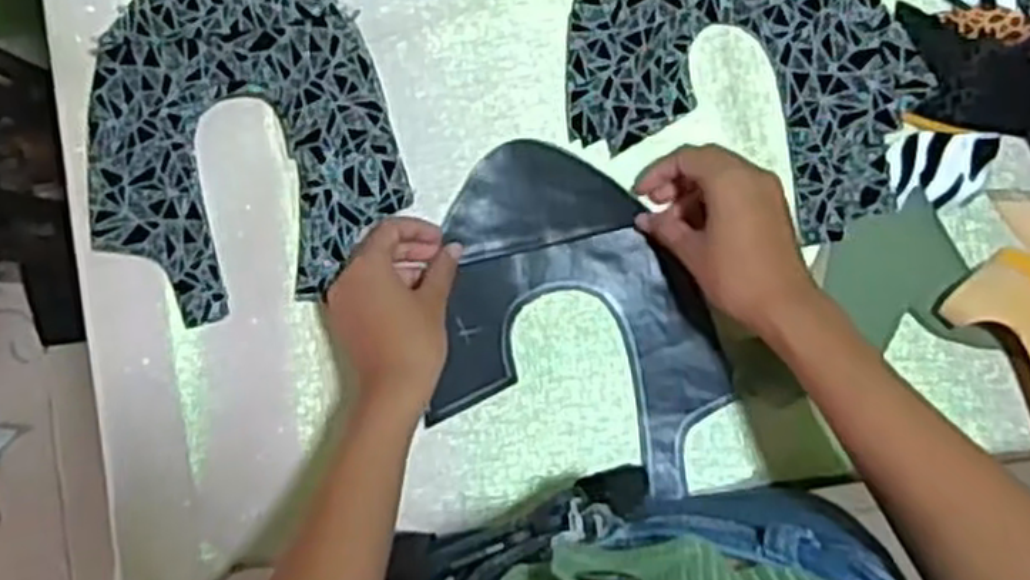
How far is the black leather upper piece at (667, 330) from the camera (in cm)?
64.2
